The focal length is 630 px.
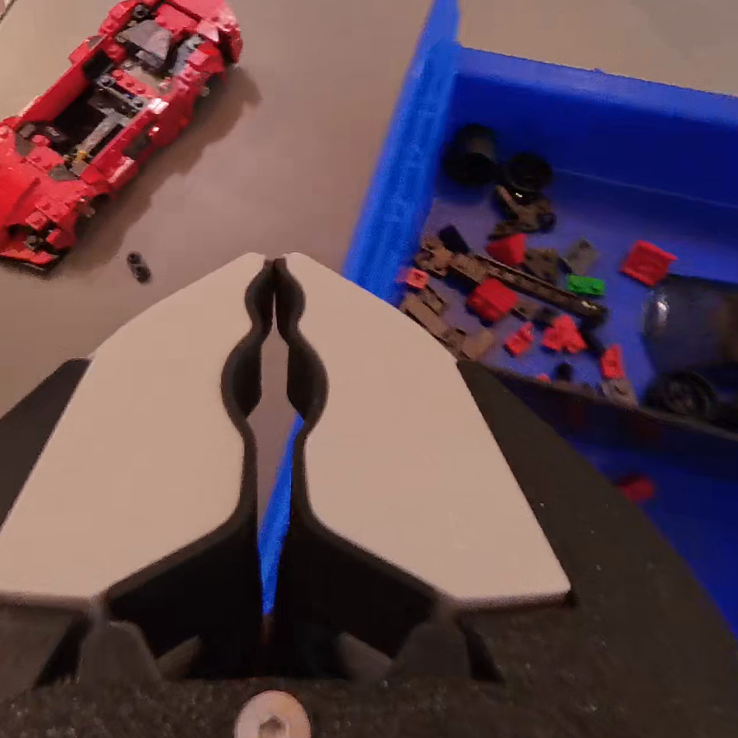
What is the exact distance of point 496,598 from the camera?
70 mm

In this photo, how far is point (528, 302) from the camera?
0.292m

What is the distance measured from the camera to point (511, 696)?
0.058 metres

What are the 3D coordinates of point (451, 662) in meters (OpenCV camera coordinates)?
(0.007, 0.027, 0.063)

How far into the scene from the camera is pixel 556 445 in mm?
88

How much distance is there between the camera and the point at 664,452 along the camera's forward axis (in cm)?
25.8

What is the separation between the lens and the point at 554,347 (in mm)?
282

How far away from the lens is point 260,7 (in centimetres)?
33.3

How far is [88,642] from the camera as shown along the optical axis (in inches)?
2.34

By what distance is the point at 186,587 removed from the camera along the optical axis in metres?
0.069
